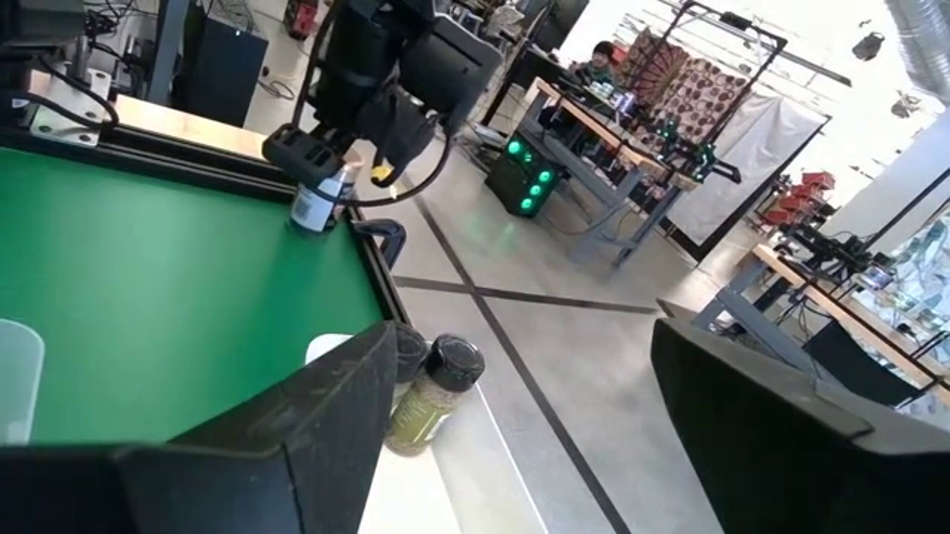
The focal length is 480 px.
i wonder if the lid near (456, 362) is wider than 79 mm
[A] No
[B] Yes
-> A
What's the camera's distance to the lid near (456, 362)?
[A] 81 mm
[B] 172 mm
[C] 365 mm
[D] 774 mm
-> C
